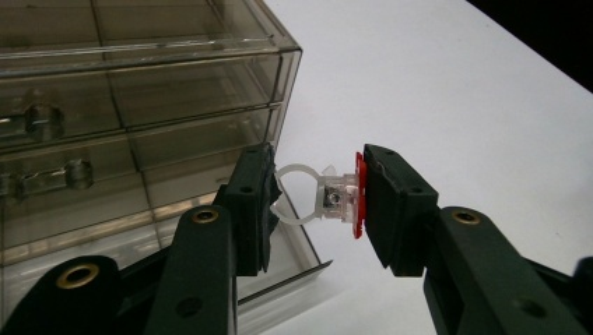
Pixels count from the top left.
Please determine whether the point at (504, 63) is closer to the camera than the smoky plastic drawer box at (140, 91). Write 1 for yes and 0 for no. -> 0
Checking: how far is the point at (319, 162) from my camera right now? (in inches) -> ~9.4 inches
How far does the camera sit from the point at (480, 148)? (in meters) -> ~0.296 meters
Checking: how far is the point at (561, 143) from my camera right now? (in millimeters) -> ~334 millimeters
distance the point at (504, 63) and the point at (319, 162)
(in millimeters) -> ~356 millimeters
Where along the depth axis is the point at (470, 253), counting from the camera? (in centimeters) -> ~6.1 centimeters
